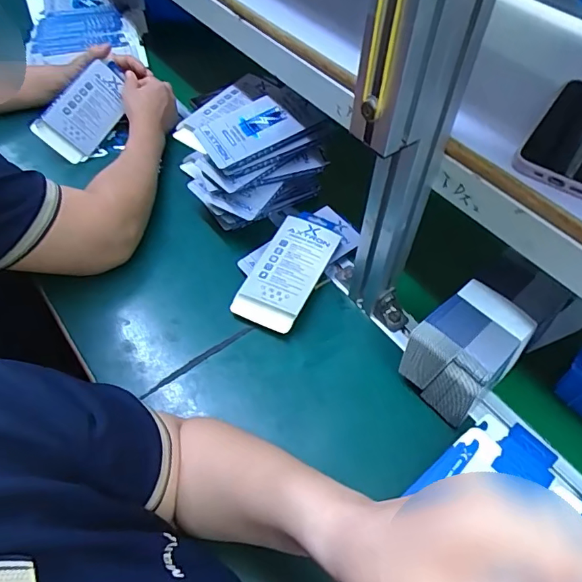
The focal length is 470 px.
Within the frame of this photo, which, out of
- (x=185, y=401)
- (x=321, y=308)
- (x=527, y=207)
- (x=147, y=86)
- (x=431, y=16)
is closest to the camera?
(x=431, y=16)

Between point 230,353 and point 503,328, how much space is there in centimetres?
28.9

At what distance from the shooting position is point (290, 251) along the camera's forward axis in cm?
58.8

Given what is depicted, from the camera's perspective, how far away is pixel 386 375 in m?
0.52

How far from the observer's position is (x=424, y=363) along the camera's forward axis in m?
0.47

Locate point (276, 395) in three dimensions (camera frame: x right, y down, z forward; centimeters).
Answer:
(-1.6, 11.5, 52.3)

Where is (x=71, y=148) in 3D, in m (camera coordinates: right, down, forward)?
(-0.333, -0.216, 0.720)

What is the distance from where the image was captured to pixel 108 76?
0.74m

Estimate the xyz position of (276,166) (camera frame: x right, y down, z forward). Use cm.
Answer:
(-1.8, -15.6, 59.3)

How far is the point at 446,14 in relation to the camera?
0.29 metres

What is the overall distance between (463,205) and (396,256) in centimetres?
9.9

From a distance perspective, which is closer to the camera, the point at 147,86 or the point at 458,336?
the point at 458,336

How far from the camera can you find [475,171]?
0.40m

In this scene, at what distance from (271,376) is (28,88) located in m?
0.64

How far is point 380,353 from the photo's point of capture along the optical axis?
54.0cm

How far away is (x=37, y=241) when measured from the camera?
511mm

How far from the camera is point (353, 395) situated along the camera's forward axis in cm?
52.0

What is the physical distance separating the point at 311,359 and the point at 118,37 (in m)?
0.75

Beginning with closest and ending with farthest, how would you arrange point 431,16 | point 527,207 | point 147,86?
point 431,16 → point 527,207 → point 147,86

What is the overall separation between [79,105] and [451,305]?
2.027 feet

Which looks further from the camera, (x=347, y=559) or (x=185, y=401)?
(x=185, y=401)

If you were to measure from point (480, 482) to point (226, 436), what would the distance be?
0.21 m

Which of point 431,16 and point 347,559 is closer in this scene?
point 347,559
